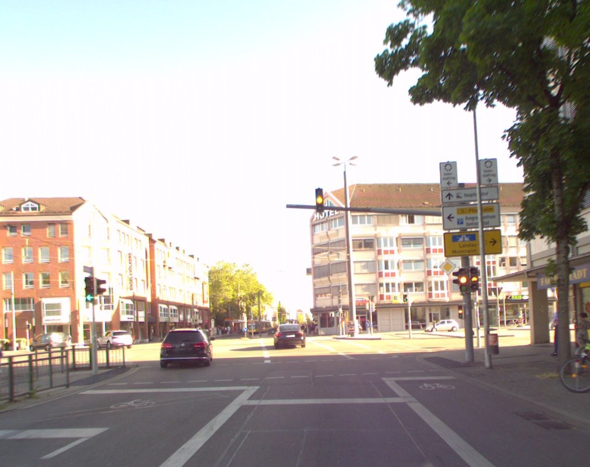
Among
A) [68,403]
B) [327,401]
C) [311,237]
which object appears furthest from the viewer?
[311,237]

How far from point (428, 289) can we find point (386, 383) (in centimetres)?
5064

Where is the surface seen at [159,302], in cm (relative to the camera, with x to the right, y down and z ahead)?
(-2325, 1203, 7681)

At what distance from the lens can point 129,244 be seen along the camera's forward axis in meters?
67.8

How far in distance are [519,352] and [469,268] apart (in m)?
46.5

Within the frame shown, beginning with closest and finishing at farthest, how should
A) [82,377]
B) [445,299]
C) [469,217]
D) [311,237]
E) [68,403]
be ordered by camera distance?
[68,403] < [82,377] < [469,217] < [445,299] < [311,237]

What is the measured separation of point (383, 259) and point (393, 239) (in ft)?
9.89

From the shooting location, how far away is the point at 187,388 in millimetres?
9877

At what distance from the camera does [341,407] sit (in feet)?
22.7

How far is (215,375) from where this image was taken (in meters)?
12.3

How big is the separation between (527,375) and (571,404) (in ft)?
10.5

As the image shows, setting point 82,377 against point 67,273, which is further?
point 67,273

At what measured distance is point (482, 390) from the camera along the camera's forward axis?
8196 millimetres

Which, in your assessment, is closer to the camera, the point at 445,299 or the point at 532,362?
the point at 532,362

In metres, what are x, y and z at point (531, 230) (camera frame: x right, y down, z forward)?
(6.62, -0.09, 11.79)

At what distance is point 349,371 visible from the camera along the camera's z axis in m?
12.3

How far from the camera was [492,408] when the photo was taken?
648cm

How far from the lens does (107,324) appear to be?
65.6 metres

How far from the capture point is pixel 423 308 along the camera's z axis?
6201cm

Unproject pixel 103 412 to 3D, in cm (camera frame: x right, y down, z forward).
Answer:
(-323, 299, 721)

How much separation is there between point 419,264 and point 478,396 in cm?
5482

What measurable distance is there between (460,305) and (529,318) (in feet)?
133

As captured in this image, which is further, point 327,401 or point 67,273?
point 67,273
